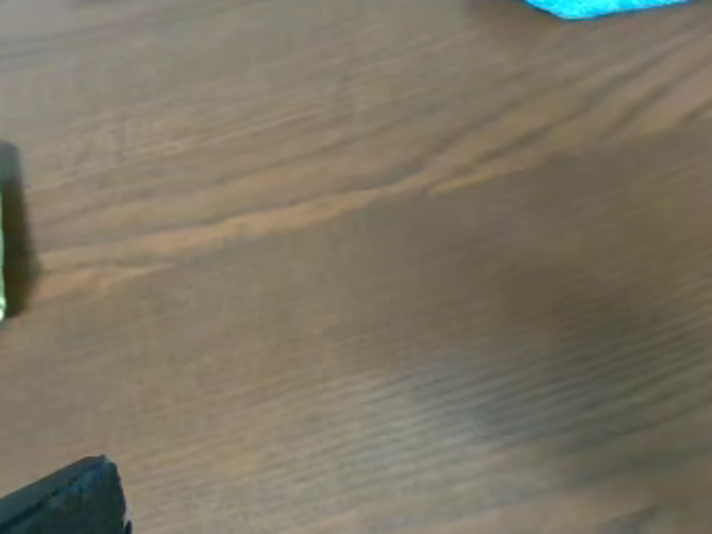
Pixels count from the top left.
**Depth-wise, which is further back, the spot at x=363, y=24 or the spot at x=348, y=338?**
The spot at x=363, y=24

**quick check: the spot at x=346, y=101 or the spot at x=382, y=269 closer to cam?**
The spot at x=382, y=269

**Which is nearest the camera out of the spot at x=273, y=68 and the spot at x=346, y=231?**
The spot at x=346, y=231

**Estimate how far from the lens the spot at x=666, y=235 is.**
Roughly 31.8 centimeters

